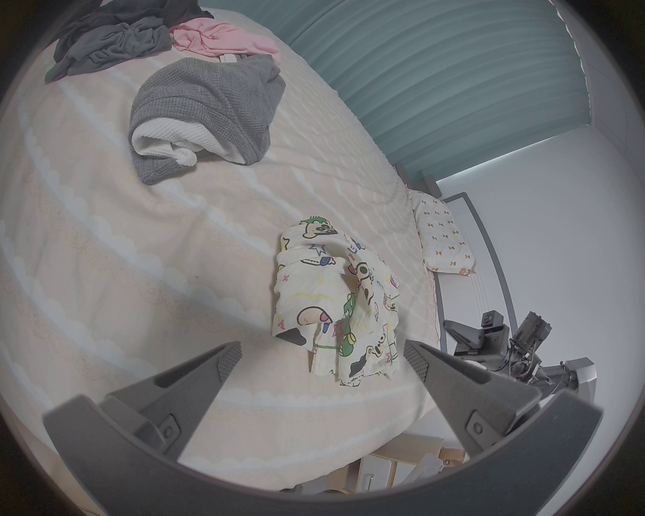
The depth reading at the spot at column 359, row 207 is 0.42 m.
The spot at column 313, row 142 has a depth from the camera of 0.36 m.
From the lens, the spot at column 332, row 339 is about 0.21 m away.
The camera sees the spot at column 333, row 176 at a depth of 0.37 m.
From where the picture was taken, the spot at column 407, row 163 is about 1.44 m away.
